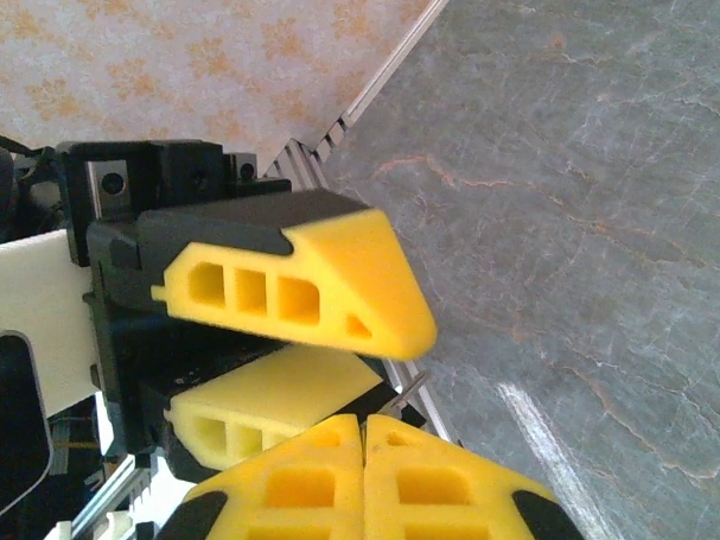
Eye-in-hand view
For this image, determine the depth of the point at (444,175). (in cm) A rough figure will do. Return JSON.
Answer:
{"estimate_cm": 45}
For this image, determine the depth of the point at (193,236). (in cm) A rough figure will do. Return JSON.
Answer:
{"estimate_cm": 11}
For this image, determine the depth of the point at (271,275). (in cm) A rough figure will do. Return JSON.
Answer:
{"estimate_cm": 10}
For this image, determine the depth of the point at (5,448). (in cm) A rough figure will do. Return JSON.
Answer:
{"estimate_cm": 11}
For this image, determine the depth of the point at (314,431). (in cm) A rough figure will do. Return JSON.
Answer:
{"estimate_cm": 8}
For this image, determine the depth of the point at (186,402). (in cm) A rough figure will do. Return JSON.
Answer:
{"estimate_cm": 12}
